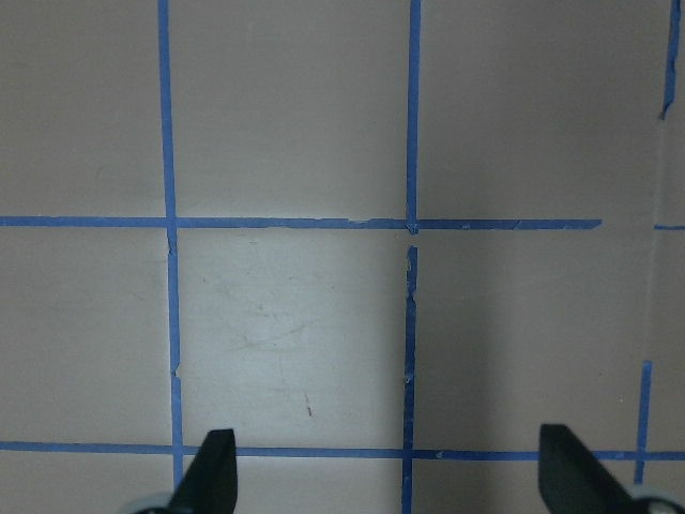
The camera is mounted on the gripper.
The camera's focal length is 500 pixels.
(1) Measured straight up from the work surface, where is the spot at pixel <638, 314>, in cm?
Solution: About 0.0cm
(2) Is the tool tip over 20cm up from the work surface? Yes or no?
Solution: Yes
